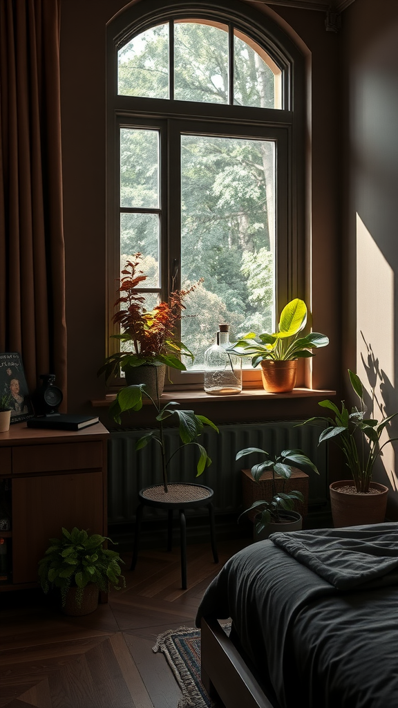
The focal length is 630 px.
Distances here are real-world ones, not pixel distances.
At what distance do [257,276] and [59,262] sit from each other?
1226 millimetres

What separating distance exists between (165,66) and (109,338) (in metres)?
1.59

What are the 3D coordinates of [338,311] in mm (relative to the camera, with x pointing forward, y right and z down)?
(3797, 850, -258)

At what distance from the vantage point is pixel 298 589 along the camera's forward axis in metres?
1.61

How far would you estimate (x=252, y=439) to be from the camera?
3.57 m

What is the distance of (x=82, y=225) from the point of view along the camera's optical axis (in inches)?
130

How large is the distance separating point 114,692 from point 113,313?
195 centimetres

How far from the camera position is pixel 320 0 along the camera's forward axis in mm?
3654

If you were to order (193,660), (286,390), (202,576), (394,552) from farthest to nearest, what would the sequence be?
1. (286,390)
2. (202,576)
3. (193,660)
4. (394,552)

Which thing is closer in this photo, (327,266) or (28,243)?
(28,243)

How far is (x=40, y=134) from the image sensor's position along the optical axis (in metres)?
3.13

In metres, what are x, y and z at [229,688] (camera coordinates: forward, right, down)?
(1.81, 0.09, 0.97)

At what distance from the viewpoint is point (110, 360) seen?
135 inches

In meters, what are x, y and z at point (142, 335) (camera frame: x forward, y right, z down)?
(3.19, -0.29, -0.09)

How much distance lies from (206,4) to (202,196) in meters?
1.08

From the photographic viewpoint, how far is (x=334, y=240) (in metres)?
3.79

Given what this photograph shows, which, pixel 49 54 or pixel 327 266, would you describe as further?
pixel 327 266

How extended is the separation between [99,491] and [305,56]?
2.81 m

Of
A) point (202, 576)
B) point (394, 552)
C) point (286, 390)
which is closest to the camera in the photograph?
point (394, 552)

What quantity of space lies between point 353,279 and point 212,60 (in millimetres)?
1515

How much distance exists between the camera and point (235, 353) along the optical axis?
3.43 meters

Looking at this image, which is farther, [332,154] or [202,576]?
[332,154]

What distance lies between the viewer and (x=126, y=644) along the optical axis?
2.40 metres
